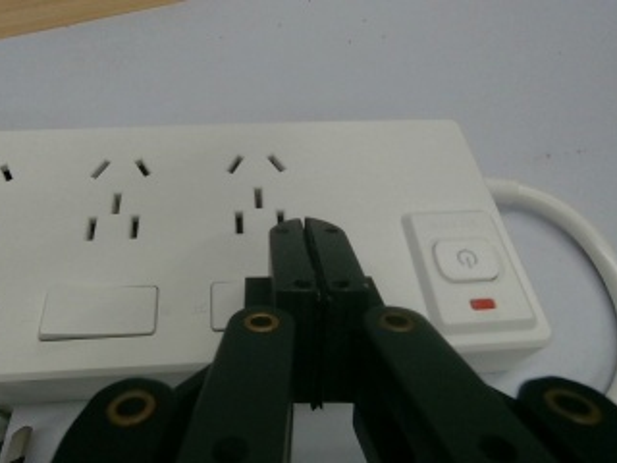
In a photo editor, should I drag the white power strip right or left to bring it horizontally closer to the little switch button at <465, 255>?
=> right
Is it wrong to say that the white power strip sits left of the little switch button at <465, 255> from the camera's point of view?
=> no
